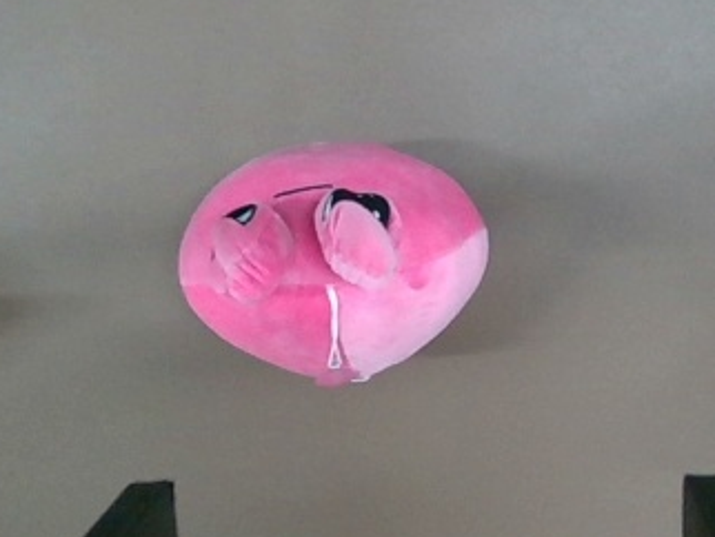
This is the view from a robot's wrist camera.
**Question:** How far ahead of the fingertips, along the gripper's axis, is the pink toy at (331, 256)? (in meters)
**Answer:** Roughly 0.273 meters.

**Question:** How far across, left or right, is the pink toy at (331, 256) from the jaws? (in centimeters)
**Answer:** Left: 6.5 centimeters.

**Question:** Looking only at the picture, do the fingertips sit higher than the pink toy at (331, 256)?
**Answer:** No.

